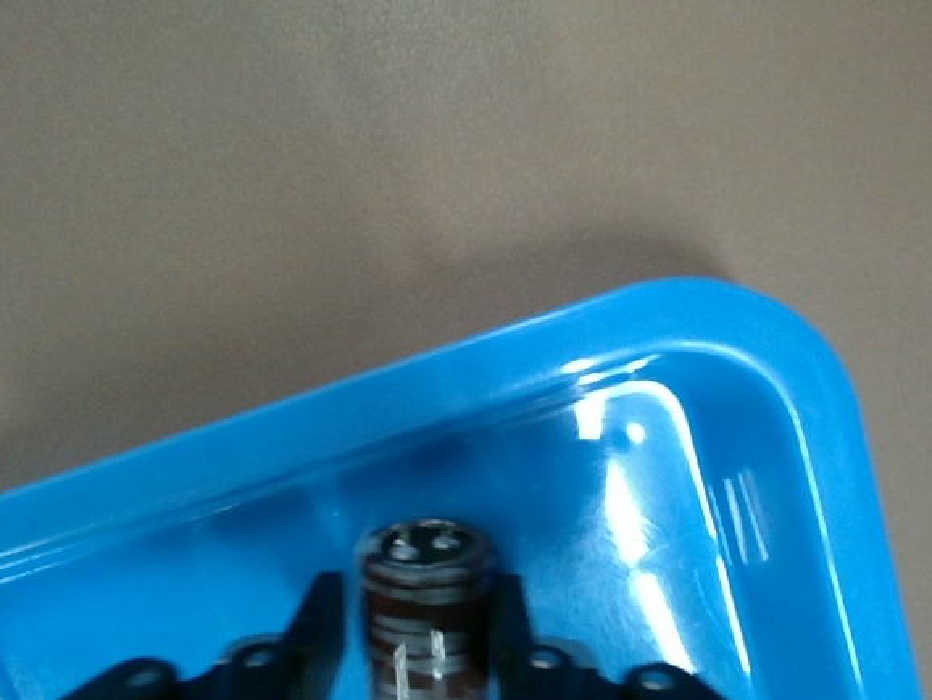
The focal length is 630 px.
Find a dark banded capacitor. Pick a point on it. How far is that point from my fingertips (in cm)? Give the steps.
Where the fingertips would meet: pixel (417, 630), depth ≈ 16.4 cm
Dark banded capacitor: pixel (424, 645), depth ≈ 13.5 cm
Forward = object depth - fingertip depth = 13.5 - 16.4 = -2.9 cm
Right of the fingertips ≈ 0.3 cm
Down from the fingertips ≈ -0.8 cm
Straight-line distance = √(forward² + right² + down²) = √((-2.9)² + 0.3² + (-0.8)²) = 3.0 cm
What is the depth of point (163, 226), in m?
0.144
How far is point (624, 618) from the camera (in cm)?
15.8
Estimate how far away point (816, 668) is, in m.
0.141
